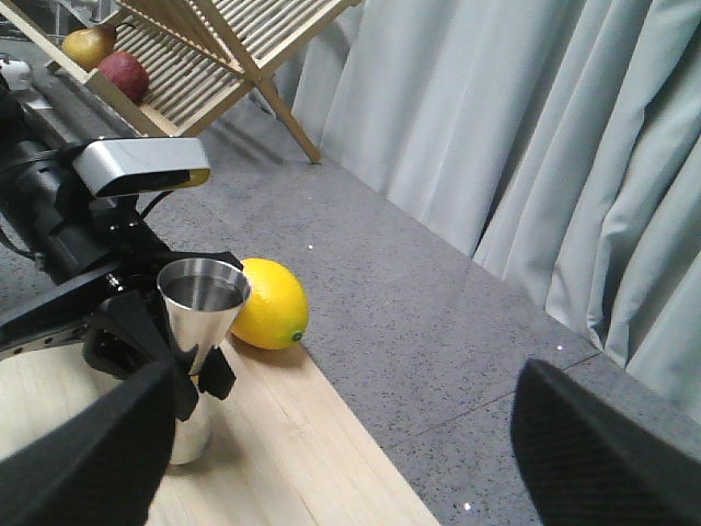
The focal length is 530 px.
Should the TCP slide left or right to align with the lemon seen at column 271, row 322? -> left
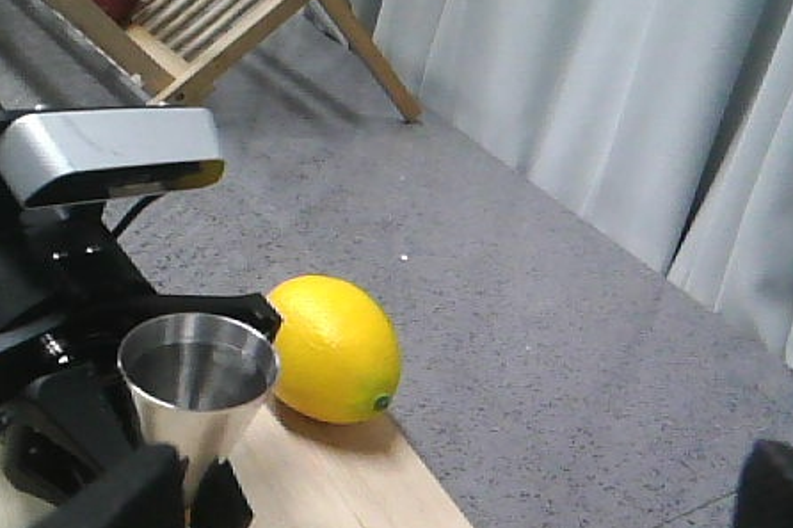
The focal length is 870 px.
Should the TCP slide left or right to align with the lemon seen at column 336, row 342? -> left
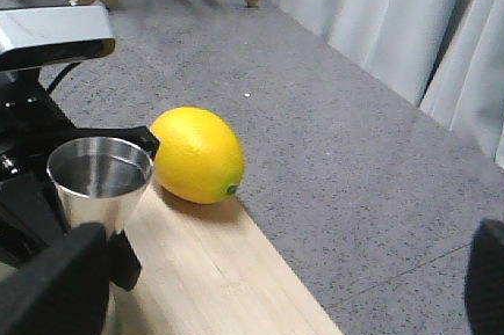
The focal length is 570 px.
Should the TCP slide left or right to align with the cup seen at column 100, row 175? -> left
